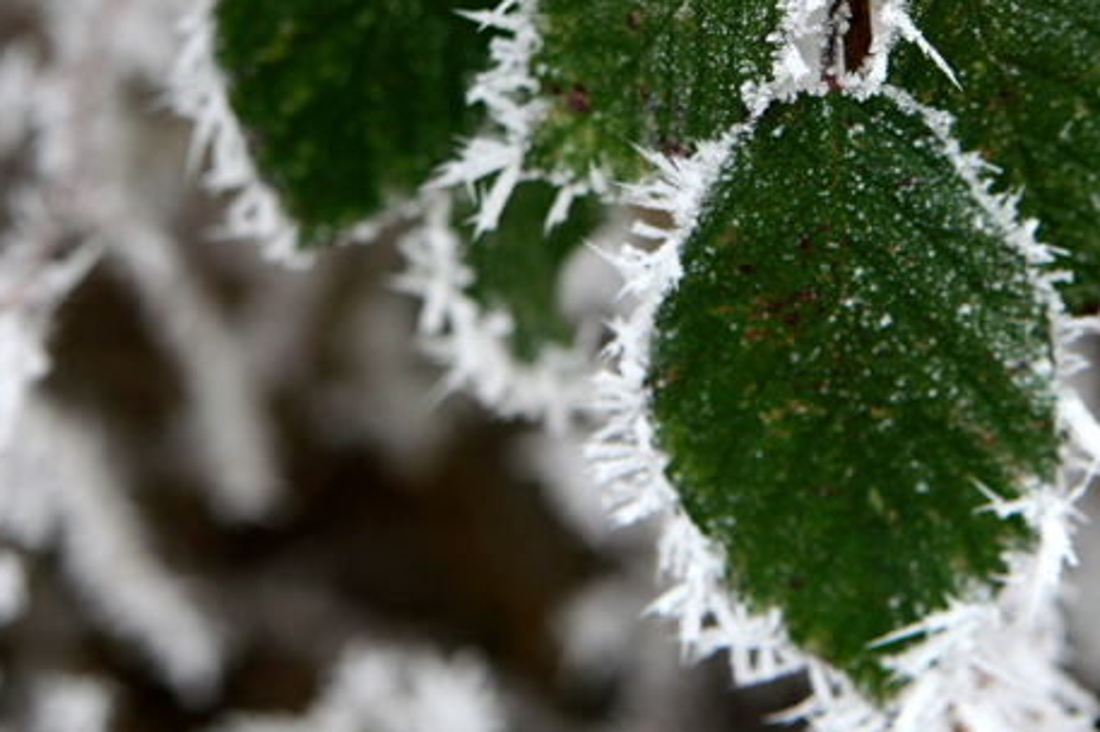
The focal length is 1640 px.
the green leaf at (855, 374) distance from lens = 14.7 cm
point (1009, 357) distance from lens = 14.6 cm
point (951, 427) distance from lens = 14.6 cm
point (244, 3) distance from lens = 18.1 cm
